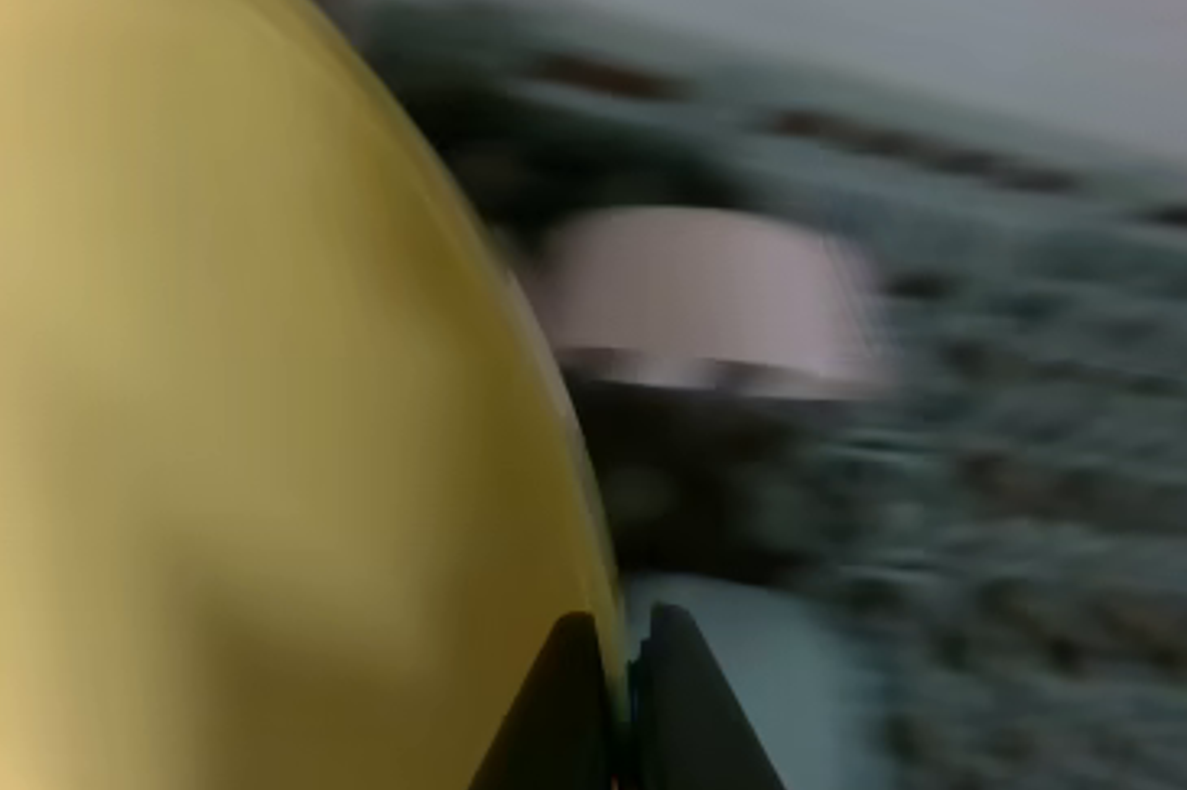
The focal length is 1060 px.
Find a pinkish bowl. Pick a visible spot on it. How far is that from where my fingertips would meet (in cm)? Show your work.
Where the fingertips would meet: pixel (599, 701), depth: about 9.5 cm
Pinkish bowl: pixel (691, 294), depth: about 35.5 cm
Forward = object depth - fingertip depth = 35.5 - 9.5 = 26.0 cm
Right of the fingertips: about 3.0 cm
Down from the fingertips: about -4.1 cm
Straight-line distance = sqrt(forward^2 + right^2 + down^2) = sqrt(26.0^2 + 3.0^2 + (-4.1)^2) = 26.5 cm
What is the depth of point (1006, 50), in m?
0.482
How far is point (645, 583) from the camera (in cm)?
39.0
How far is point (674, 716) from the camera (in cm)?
7.3
